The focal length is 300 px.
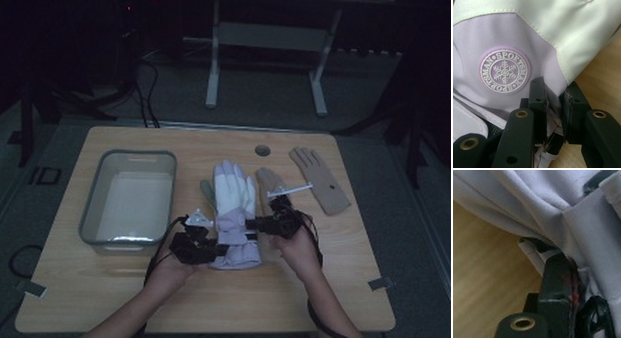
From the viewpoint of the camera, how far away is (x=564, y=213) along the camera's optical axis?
84mm

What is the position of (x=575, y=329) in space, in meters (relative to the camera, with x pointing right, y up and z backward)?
(0.012, -0.023, -0.089)

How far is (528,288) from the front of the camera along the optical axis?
0.160m

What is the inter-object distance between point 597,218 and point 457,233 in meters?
0.104

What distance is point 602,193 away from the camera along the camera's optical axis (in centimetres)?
8.0

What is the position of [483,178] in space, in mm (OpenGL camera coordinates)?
(-16, 23, -97)

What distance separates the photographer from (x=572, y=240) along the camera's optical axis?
8.8cm

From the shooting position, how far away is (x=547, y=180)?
8.7cm

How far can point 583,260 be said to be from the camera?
89 millimetres

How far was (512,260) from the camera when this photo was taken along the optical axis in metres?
0.166

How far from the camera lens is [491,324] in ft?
0.480

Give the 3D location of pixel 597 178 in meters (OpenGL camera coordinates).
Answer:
(0.018, 0.022, -0.086)

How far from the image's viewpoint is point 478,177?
0.097 meters

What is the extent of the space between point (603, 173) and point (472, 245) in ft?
0.322

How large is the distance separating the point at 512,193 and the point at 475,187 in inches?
0.59
